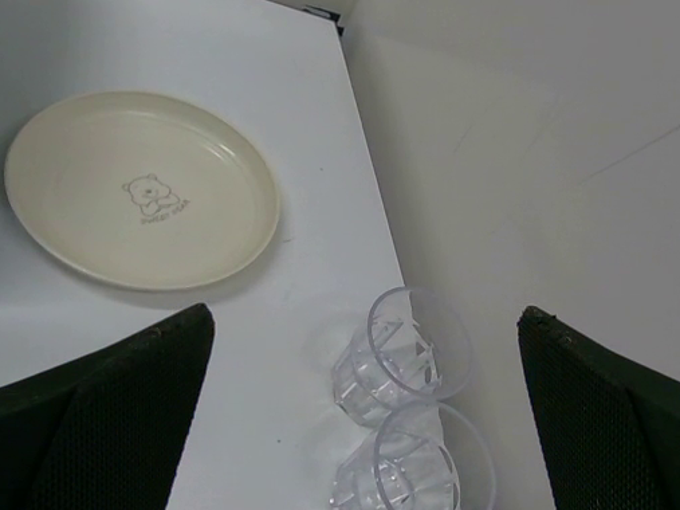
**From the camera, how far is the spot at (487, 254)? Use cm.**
43.3 centimetres

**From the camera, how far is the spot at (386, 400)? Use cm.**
39.9 centimetres

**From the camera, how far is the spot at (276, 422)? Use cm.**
37.9 centimetres

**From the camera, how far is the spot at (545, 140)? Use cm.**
38.2 centimetres

